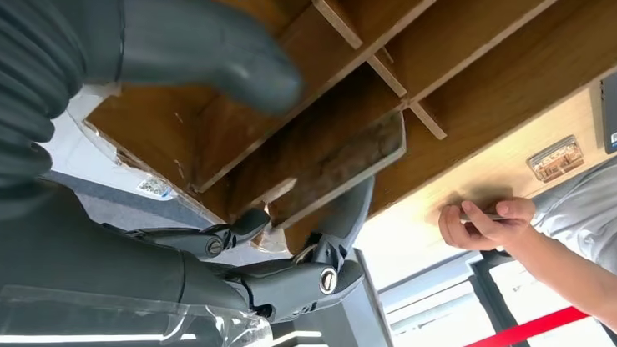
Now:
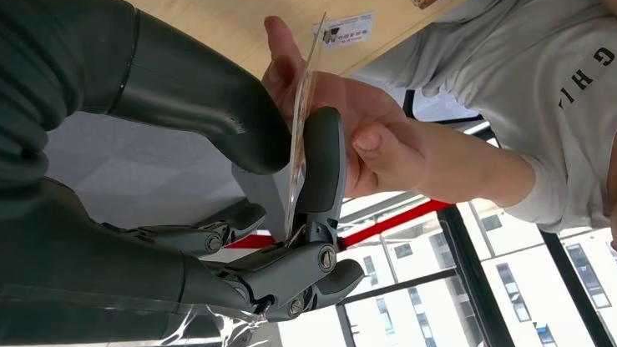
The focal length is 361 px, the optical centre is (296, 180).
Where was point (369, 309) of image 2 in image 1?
out of view
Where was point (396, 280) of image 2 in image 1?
out of view
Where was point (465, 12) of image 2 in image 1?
hidden
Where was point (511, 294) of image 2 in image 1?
out of view
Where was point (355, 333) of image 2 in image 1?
out of view
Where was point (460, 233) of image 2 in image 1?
out of view
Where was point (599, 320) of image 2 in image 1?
out of view
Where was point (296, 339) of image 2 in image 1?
out of view
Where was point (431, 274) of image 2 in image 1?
out of view
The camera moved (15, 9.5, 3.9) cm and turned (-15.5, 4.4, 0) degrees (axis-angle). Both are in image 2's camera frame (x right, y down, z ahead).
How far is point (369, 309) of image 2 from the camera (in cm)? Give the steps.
Same point in image 1: out of view, so can't triangulate
Depth by eye ≈ 415.3 cm
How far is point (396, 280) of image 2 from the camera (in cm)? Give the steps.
Same point in image 1: out of view, so can't triangulate
Depth by eye ≈ 401.5 cm
